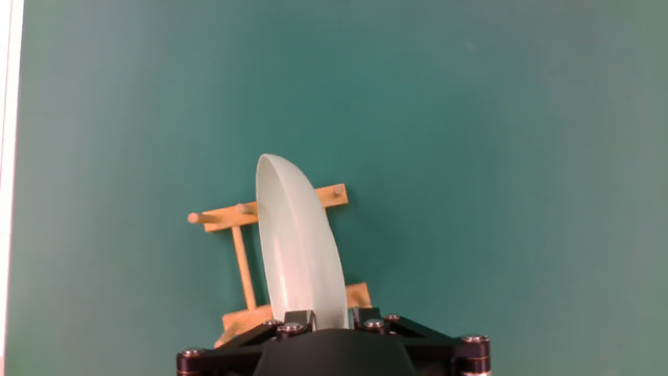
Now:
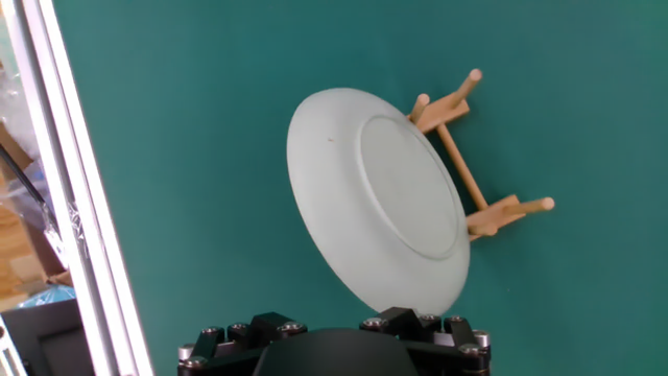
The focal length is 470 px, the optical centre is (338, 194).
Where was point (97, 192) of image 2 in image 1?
[9, 165]
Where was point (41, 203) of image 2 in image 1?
out of view
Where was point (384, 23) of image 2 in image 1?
[307, 105]
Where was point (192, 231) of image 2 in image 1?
[79, 227]
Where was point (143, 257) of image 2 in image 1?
[29, 235]
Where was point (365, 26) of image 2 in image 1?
[290, 102]
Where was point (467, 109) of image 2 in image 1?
[347, 203]
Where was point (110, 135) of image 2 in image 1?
[36, 118]
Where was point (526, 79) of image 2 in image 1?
[406, 194]
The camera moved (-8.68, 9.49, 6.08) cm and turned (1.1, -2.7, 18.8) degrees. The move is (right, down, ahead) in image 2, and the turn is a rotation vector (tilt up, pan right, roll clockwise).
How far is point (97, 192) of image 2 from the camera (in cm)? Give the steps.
Same point in image 1: (9, 165)
Lens distortion: small
With the camera's turn undone = (9, 165) rotated by (-1.1, 2.7, -18.8) degrees = (50, 275)
Parallax in y = 275 - 192 = 83 px
Pixels from centre = 275 - 194 = 81 px
Depth = (focal length × move down - pixels from centre × move ahead) / parallax = (470 × 9.49 - 81 × 6.08) / 83 = (4460.3 - 492.48) / 83 = 3967.82 / 83 = 47.8 cm
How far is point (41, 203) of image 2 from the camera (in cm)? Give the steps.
Same point in image 1: out of view, so can't triangulate
Depth by eye ≈ 49.3 cm
